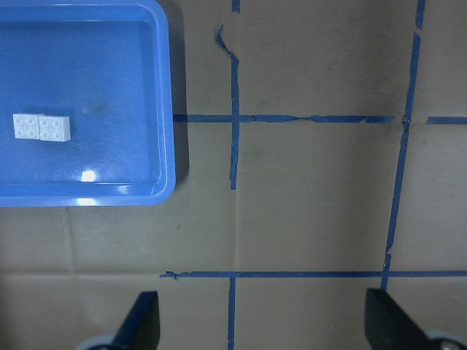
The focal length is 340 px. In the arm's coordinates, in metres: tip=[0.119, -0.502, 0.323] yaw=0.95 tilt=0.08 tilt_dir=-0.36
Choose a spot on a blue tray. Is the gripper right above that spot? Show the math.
Blue tray: pixel (85, 61)
Going straight down, the gripper lands at: (240, 174)
Gap right in the image ≈ -0.199 m
Gap up in the image ≈ 0.156 m
Image right, in the arm's axes = (cos(yaw), sin(yaw)) = (cos(0.95), sin(0.95)) = (0.582, 0.813)
Image up, in the arm's axes = (-sin(yaw), cos(yaw)) = (-0.813, 0.582)
Move = gap right × image right + gap up × image up = -0.199 × (0.582, 0.813) + 0.156 × (-0.813, 0.582) = (-0.243, -0.071) m
New position = tip + move = (0.119, -0.502) + (-0.243, -0.071) = (-0.124, -0.573) m
Length of the move = √((-0.243)² + (-0.071)²) = 0.253 m
Lined up (within 0.02 m)? 0.253 ≥ 0.02, so no
